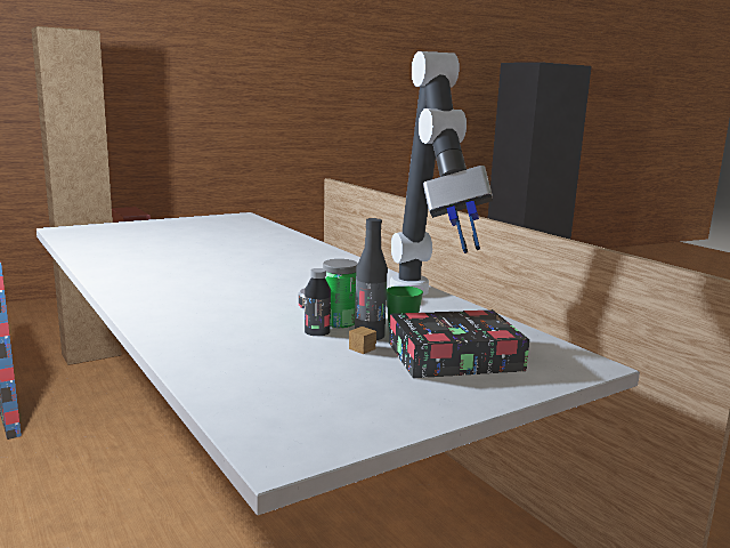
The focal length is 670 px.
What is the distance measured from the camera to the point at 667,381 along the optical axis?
4.948 ft

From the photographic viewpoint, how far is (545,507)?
6.149ft

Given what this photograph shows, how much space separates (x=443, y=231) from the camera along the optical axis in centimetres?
210.4

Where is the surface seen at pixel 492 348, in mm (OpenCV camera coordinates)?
(217, 128, 1140)

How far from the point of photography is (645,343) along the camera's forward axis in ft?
5.07

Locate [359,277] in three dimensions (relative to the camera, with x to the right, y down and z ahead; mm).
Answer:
(-10, 8, 1261)

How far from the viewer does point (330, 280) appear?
131.8 centimetres

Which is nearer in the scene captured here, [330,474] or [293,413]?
[330,474]

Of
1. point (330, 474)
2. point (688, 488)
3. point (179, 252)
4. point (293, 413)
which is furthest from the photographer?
point (179, 252)

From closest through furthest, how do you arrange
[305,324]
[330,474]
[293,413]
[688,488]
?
[330,474]
[293,413]
[305,324]
[688,488]

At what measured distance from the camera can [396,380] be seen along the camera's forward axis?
111.2 cm

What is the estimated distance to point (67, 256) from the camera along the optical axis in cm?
181.3

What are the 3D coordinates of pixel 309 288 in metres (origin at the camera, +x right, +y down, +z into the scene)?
(-0.106, 0.027, 1.280)

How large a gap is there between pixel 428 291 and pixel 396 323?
15.19 inches

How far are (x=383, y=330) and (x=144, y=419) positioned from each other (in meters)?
1.43

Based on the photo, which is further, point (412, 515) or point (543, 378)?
point (412, 515)

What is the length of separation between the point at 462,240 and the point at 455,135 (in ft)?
0.74

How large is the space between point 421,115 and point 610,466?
991mm

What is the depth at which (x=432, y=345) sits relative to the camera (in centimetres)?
111.4

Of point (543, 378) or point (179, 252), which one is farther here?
point (179, 252)

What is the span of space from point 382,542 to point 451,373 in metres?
0.85

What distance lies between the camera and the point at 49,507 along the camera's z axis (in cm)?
188.2

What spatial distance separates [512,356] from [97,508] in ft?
4.43
